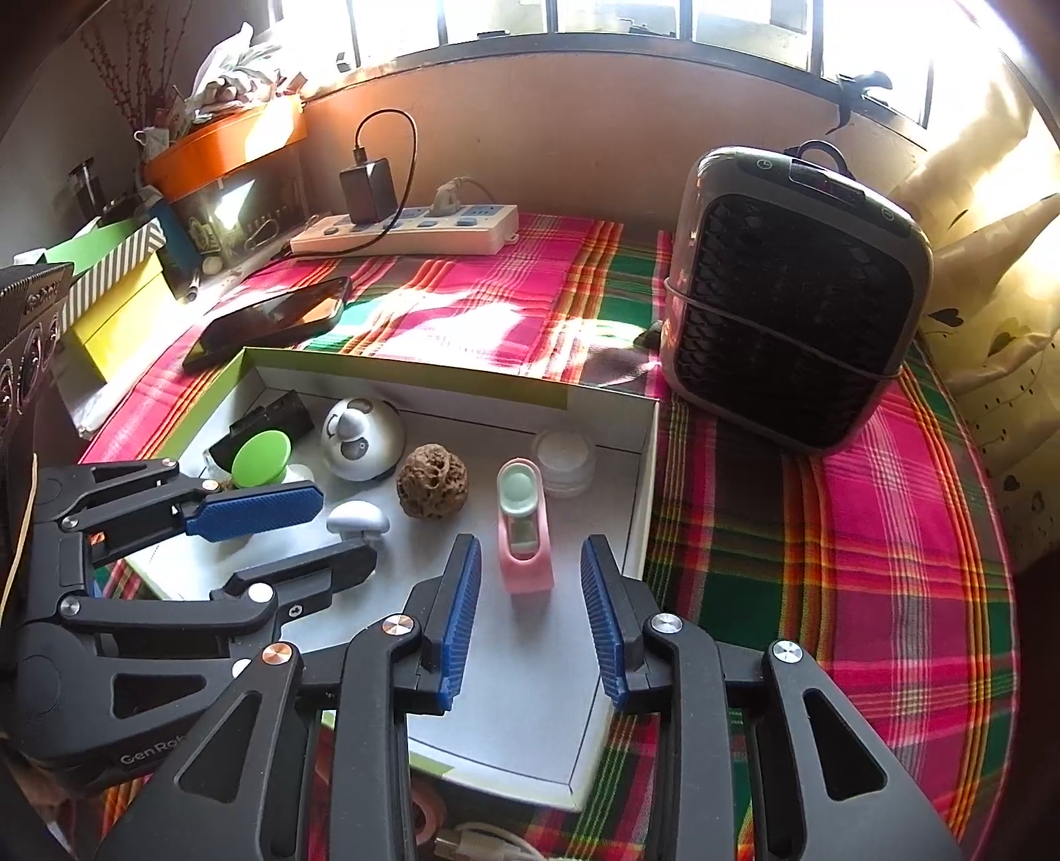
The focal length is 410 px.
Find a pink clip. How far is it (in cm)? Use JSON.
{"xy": [524, 548], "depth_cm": 13.7}
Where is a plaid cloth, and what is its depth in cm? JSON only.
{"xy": [866, 554], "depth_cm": 14.0}
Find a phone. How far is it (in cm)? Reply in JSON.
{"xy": [281, 321], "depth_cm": 26.7}
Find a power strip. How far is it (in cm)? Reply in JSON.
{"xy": [480, 228], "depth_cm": 31.3}
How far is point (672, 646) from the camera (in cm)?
7.1
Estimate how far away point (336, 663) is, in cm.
6.8
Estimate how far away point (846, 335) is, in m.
0.121
